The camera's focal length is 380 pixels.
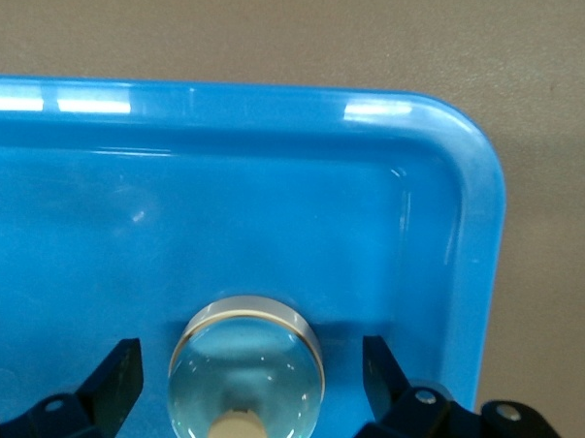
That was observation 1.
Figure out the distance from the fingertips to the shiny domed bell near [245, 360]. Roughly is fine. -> 3 centimetres.
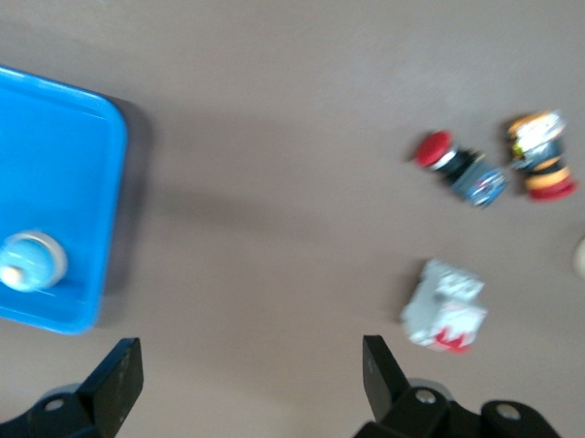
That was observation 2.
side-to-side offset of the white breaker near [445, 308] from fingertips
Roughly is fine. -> Right: 17 centimetres.
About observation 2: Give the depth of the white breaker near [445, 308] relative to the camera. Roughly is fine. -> 34 centimetres.
